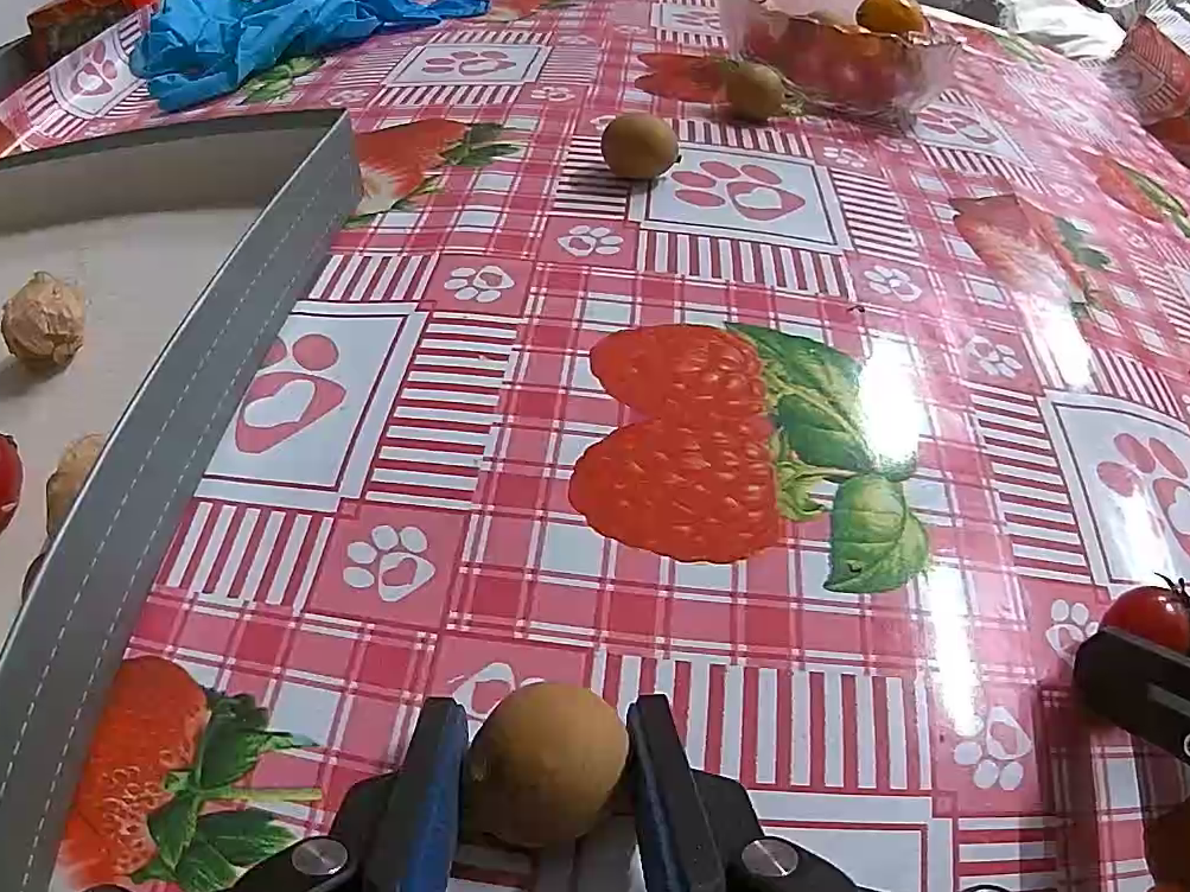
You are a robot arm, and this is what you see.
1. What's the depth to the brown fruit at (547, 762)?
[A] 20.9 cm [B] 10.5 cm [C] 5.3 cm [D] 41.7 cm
B
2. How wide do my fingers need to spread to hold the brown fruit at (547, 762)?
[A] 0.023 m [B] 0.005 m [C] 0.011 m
A
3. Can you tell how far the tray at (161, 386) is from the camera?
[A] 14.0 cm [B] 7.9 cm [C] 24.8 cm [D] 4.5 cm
A
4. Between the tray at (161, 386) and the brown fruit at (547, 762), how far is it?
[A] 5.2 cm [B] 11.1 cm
B
